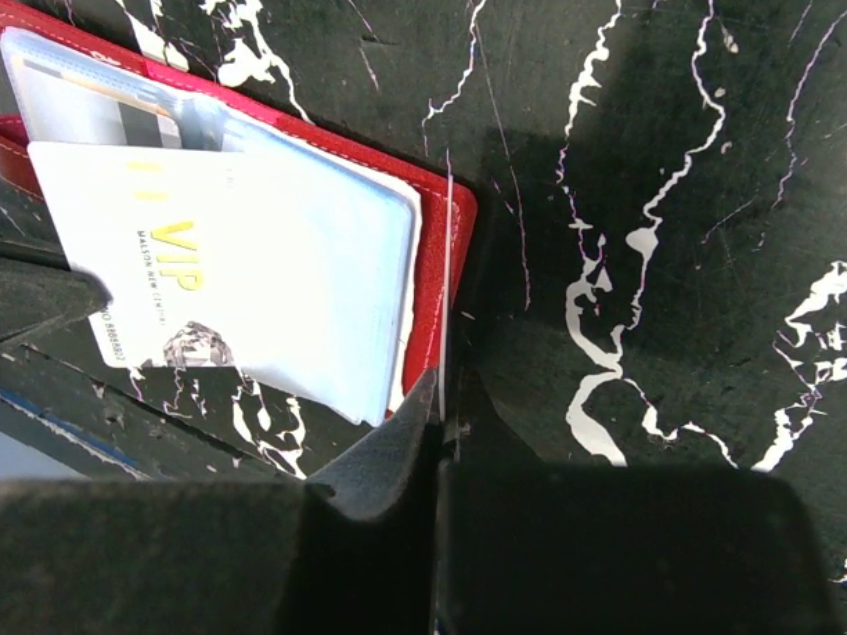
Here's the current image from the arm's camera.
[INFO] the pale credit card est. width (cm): 10.1
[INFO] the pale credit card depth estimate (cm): 17.8
